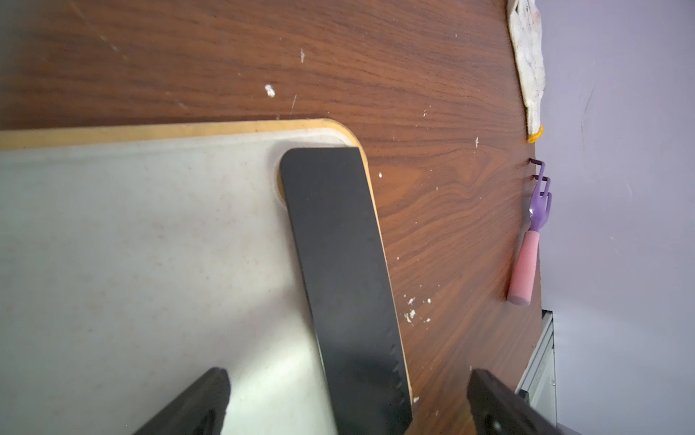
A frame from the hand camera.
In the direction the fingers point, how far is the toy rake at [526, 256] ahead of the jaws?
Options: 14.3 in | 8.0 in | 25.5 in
8.0 in

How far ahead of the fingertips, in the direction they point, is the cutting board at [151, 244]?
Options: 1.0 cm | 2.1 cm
1.0 cm

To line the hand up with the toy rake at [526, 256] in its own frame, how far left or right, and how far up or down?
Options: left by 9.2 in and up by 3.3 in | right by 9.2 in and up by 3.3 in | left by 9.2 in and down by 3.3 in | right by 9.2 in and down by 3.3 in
right by 9.2 in and down by 3.3 in

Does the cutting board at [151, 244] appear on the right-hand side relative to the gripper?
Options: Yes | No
No

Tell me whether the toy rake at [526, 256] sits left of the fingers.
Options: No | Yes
No

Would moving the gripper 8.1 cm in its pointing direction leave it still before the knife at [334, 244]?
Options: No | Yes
No

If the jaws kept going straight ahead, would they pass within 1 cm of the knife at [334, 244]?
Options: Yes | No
No

